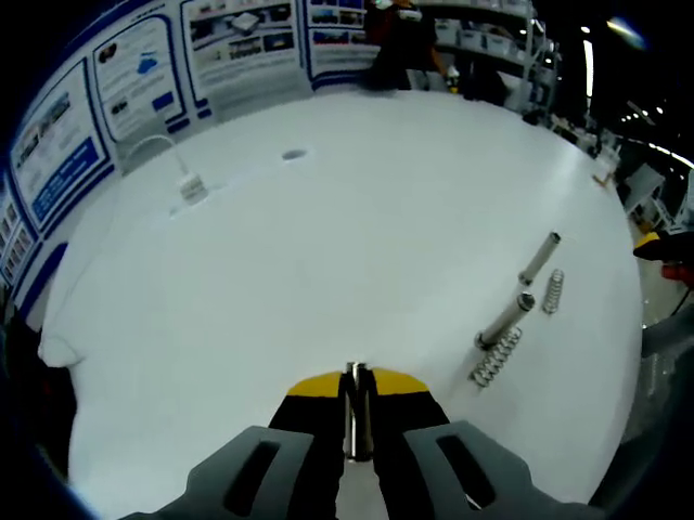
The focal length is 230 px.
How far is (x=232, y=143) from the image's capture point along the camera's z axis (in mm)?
431

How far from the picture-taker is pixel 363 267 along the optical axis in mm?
187

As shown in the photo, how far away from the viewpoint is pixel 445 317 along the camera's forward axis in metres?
0.15

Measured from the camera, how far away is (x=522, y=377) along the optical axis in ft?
0.39

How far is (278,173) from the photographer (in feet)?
0.98

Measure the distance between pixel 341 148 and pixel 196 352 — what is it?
0.35 metres

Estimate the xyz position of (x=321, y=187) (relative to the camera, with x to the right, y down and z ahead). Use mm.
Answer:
(-35, -93, 266)

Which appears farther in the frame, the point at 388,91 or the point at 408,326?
the point at 388,91

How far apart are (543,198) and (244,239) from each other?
1.422ft

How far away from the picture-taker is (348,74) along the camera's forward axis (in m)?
1.70

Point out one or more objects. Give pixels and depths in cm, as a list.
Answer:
- standing pins (504, 319): 11.0 cm

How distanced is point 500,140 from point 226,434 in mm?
731

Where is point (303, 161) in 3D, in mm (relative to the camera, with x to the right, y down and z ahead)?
(-72, -157, 320)

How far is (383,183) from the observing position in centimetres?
26.9

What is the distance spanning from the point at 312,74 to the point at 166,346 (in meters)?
2.28

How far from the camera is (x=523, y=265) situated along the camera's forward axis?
18.2 cm

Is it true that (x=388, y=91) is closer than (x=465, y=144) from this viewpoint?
No
